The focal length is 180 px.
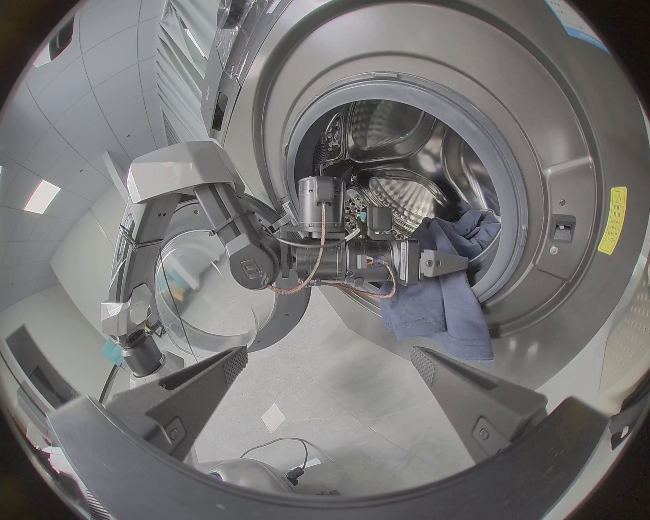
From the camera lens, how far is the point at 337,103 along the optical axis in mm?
128

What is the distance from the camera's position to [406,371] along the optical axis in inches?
17.16

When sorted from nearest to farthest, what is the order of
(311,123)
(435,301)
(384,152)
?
(311,123)
(435,301)
(384,152)

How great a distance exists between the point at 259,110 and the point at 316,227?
0.624ft

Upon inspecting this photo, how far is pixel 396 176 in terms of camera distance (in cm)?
43.6

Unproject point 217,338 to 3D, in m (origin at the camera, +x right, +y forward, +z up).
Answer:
(-0.294, 0.411, -0.216)

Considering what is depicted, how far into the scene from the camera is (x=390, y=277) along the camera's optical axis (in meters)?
0.20

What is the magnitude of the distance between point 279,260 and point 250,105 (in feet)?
0.73

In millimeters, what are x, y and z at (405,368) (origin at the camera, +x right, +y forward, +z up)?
(239, 447, -325)

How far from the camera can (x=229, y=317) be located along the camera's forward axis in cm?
40.1

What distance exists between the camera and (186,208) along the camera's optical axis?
27.8cm

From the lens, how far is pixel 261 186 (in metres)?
0.34

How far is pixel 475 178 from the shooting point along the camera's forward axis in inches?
11.30

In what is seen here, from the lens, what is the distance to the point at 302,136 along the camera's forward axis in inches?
7.17

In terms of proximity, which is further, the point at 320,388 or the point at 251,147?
the point at 320,388

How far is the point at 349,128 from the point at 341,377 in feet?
2.54

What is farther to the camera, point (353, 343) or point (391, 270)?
point (353, 343)

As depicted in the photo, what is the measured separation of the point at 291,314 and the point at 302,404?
0.36 m

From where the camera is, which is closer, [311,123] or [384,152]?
[311,123]

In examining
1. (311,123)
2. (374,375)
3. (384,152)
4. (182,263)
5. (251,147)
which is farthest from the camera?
(374,375)

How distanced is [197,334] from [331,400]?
44.8 centimetres

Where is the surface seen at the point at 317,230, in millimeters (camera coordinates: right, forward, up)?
(-8, 186, 31)

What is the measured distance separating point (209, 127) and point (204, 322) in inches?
18.37
